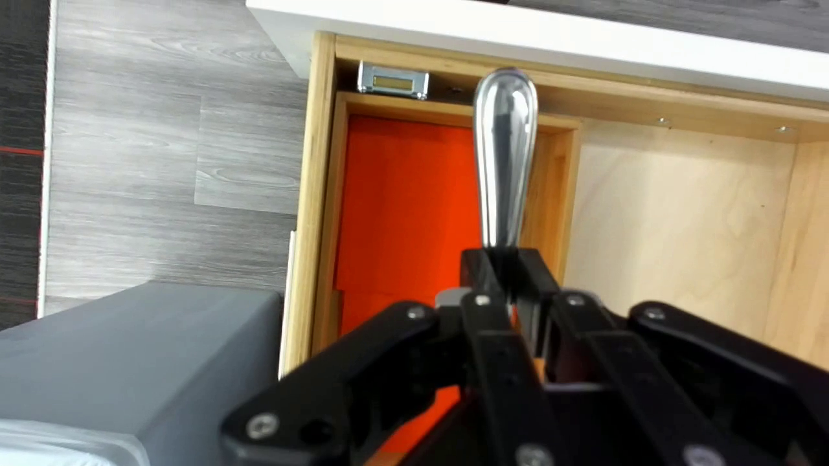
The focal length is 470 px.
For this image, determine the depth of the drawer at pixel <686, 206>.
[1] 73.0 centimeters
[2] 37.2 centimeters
[2]
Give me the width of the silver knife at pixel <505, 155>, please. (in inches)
0.7 inches
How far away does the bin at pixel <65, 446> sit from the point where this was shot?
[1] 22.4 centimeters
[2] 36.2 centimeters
[2]
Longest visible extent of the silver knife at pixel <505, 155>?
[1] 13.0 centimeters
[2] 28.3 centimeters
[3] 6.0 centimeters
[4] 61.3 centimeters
[3]
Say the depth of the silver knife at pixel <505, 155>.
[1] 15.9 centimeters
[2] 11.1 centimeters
[1]
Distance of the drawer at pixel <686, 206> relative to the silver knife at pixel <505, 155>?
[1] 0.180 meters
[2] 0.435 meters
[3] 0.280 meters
[3]
